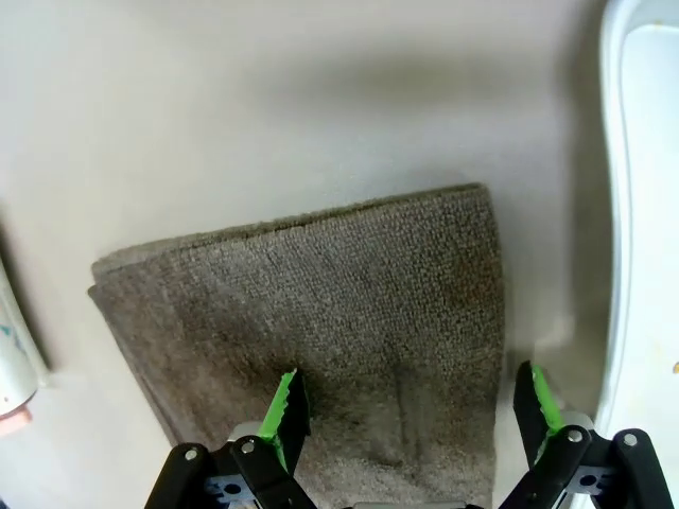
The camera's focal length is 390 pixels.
Input: How far is pixel 352,186 from me, looking through this camera? Roughly is fine.
Output: about 13 centimetres
Input: Depth estimate for pixel 124,63, please. Roughly is fine.
Output: about 12 centimetres
Input: What distance is there between pixel 352,186 and pixel 289,280? Roughly is fine.
Output: about 4 centimetres
Input: Please tell me the depth of pixel 300,49 as seen from the camera. Roughly is fine.
Output: about 11 centimetres
Input: Quick one: depth of pixel 593,383? Roughly is fine.
Output: about 13 centimetres
Input: Could you estimate how much farther pixel 289,280 is from the camera than pixel 231,487? Roughly is fine.
Output: about 5 centimetres
Input: What's the z-distance of pixel 256,21 from the camera? Roughly is fine.
Output: about 11 centimetres
